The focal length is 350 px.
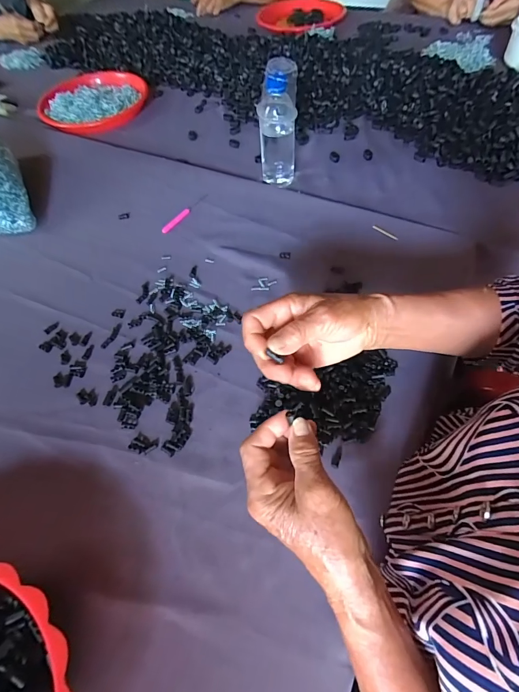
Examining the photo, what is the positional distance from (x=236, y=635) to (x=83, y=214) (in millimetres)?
659

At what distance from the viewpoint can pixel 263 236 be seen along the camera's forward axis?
1.860 feet

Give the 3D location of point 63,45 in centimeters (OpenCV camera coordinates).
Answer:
(-56.7, -87.0, 101.6)

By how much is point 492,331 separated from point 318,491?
24.8cm

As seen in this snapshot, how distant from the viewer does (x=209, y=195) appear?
24.85 inches

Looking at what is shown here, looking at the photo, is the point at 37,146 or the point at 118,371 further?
the point at 37,146

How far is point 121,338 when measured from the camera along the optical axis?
0.48m

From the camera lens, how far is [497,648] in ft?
0.56

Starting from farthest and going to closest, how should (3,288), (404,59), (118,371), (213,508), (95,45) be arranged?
1. (95,45)
2. (404,59)
3. (3,288)
4. (118,371)
5. (213,508)

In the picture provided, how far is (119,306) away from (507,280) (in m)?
0.48

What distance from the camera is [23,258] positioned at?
571mm

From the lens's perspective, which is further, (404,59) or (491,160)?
(404,59)

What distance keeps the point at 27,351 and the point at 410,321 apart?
481 mm

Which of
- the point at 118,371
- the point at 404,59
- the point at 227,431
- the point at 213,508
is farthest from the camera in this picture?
the point at 404,59

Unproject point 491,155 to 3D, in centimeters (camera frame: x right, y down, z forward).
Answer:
(42.5, -35.0, 64.3)

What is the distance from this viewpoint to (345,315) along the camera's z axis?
30.0 cm

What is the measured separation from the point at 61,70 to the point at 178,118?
1.636 ft

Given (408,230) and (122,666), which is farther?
(408,230)

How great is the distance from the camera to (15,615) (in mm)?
284

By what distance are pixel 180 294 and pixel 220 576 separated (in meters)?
0.35

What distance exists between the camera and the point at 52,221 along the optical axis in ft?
2.03

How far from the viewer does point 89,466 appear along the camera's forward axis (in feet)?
1.29

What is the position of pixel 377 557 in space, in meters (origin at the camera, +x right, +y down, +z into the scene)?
(0.111, 0.200, 0.331)
